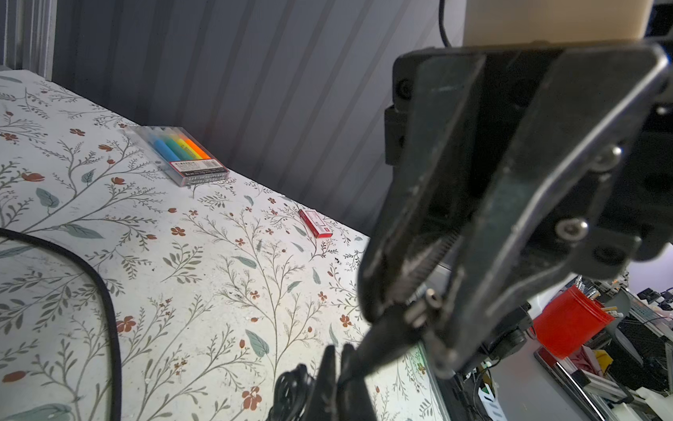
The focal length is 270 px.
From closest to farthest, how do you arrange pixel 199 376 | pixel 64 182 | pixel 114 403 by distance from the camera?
pixel 114 403, pixel 199 376, pixel 64 182

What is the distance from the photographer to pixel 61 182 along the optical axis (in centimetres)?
30.7

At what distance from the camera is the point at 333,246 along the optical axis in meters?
0.512

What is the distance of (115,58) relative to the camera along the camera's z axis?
1.536ft

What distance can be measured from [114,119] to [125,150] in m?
0.091

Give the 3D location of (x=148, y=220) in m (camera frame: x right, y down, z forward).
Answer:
(-0.232, 0.011, 0.333)

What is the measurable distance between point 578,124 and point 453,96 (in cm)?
3.1

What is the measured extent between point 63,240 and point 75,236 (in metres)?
0.010

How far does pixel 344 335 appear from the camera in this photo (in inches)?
14.16

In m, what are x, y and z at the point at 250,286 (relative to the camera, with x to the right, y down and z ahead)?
(-0.108, 0.089, 0.337)

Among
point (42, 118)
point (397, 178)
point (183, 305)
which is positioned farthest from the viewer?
point (42, 118)

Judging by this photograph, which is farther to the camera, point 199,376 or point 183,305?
point 183,305

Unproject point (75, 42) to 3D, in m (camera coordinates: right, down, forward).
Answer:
(-0.445, -0.268, 0.455)

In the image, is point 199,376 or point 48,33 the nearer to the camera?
point 199,376

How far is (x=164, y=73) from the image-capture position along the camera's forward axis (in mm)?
484

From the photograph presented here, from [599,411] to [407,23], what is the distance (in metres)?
0.819

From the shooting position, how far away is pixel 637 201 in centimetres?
8.1

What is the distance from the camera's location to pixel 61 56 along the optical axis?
1.520 ft

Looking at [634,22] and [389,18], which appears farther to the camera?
[389,18]

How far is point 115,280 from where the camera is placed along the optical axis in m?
0.259

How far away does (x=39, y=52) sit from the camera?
449 mm

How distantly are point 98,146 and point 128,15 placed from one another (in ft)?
0.738

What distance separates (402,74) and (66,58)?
64.4cm
